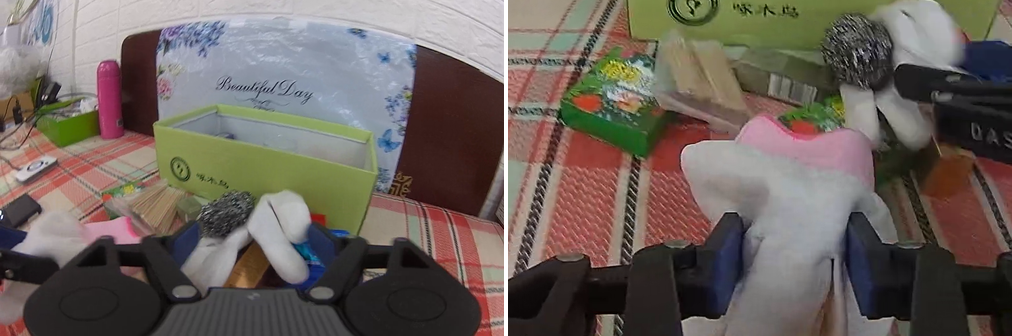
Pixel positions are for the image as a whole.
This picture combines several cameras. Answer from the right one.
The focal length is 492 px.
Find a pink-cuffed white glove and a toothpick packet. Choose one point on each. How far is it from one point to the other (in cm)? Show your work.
Pink-cuffed white glove: at (797, 187), depth ≈ 14.3 cm
Toothpick packet: at (701, 75), depth ≈ 28.4 cm
Gap across the image ≈ 7.0 cm
Depth gap = 28.4 - 14.3 = 14.1 cm
Distance = √(gap across the image² + depth gap²) = √(7.0² + 14.1²) = 15.7 cm
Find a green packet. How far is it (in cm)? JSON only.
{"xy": [615, 108], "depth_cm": 26.1}
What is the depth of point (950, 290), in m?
0.081
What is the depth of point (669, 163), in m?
0.264
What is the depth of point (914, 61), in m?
0.279
